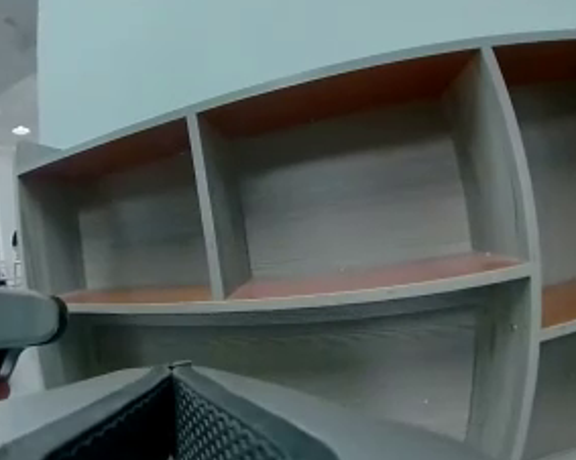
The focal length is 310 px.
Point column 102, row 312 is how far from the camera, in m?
0.326

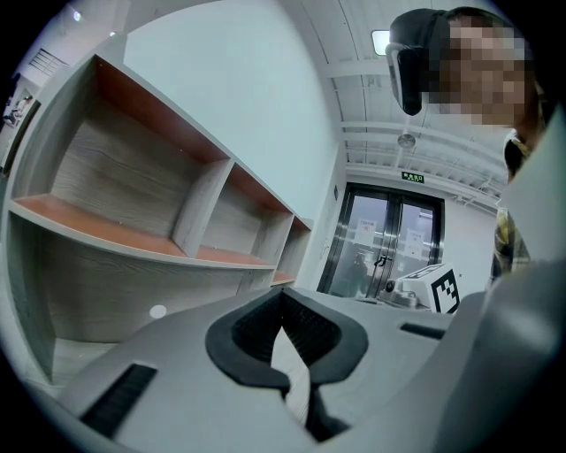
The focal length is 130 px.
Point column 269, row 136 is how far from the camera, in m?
0.477

